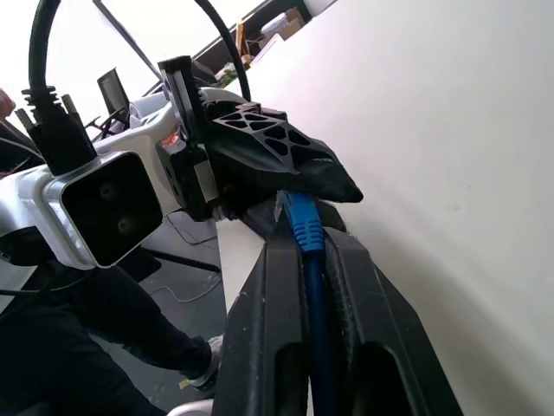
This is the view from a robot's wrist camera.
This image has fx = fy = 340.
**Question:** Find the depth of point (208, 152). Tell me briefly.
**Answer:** 15.0cm from the camera.

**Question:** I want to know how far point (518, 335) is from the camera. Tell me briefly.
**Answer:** Close to 14.4cm.

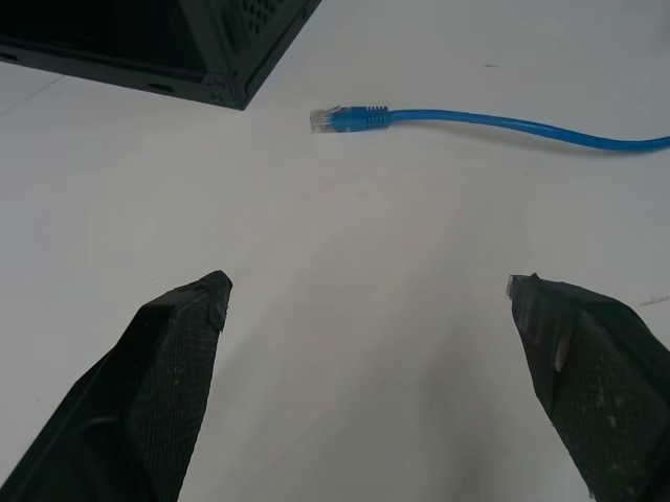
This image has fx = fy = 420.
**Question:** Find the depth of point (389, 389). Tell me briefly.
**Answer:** 14.5cm from the camera.

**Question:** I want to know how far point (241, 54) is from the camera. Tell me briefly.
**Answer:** Close to 22.7cm.

